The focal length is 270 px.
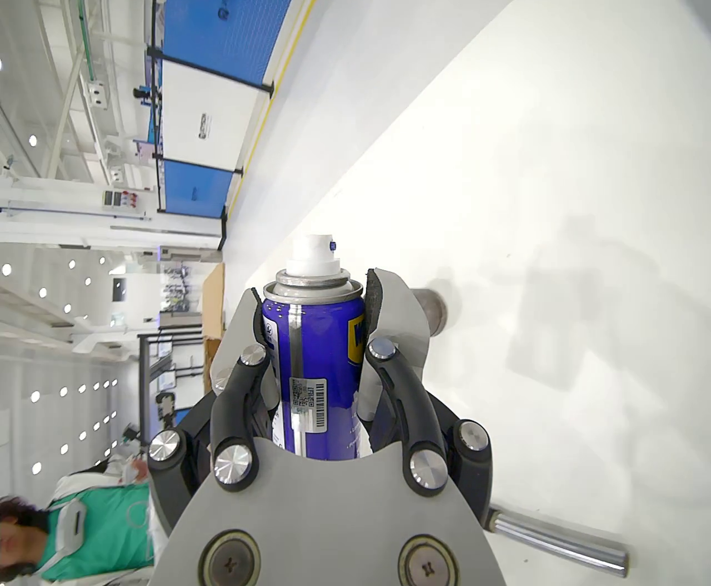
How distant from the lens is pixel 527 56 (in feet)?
0.609

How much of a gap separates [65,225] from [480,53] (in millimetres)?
4707

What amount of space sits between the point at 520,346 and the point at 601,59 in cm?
20.3

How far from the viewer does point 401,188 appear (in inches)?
12.17

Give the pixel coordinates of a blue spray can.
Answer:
[314,355]

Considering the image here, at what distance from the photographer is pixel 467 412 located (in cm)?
24.3

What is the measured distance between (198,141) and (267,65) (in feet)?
4.058

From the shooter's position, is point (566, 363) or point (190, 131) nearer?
point (566, 363)

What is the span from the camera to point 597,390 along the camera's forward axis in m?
0.160

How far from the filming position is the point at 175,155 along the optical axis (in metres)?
3.151

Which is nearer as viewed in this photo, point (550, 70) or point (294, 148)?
point (550, 70)

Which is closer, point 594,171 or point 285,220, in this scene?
point 594,171

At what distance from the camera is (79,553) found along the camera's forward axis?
0.673 meters

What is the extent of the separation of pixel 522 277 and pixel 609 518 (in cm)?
16.7

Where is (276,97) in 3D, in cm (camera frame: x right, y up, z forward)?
(-69.4, 201.0, 273.2)

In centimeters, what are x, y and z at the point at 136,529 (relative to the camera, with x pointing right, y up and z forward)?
(-61.7, -72.5, 75.3)

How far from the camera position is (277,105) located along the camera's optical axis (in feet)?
8.908

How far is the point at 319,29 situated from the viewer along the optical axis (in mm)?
1873
